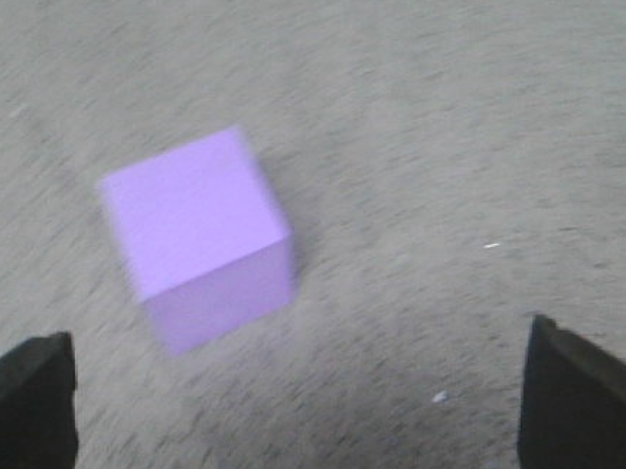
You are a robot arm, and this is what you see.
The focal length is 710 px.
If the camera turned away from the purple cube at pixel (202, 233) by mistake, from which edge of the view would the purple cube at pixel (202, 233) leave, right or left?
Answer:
left
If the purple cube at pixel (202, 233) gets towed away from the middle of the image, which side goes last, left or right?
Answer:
right
